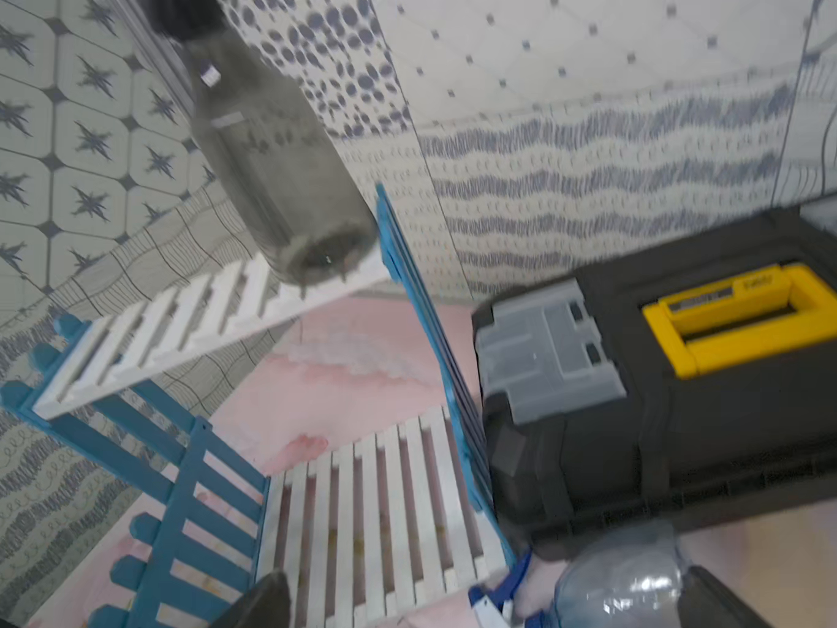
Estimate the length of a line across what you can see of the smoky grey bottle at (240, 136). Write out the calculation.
Real size ≈ 6.9 cm
Opposite edges: (205, 158), (305, 98)
Size in pixels = √((305 − 205)² + (158 − 98)²) = 117 px
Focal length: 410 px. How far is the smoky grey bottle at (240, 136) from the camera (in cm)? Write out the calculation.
Depth = focal length × real size ÷ size in pixels = 410 × 6.9 ÷ 117 = 24.2 cm
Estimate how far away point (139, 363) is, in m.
0.29
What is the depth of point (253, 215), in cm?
26.7
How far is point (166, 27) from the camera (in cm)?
21.6
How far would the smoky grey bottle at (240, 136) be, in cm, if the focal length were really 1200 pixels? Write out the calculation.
Depth = focal length × real size ÷ size in pixels = 1200 × 6.9 ÷ 117 = 70.8 cm
